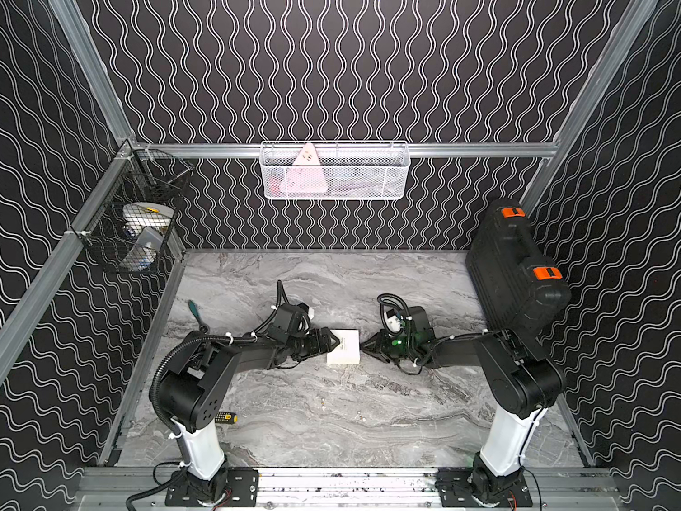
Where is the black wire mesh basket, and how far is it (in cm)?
(132, 226), 84.0 cm
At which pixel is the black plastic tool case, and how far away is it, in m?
(503, 259), 0.927 m
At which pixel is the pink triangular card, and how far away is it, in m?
(307, 174), 0.879 m
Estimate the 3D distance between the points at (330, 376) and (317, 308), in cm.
23.2
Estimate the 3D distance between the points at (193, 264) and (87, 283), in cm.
41.4
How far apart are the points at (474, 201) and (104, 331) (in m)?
1.15
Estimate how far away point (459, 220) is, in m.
1.17
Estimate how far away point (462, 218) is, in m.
1.16
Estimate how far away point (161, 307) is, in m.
1.13
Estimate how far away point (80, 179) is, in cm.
77.0
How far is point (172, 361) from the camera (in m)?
0.52
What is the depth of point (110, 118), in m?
0.86
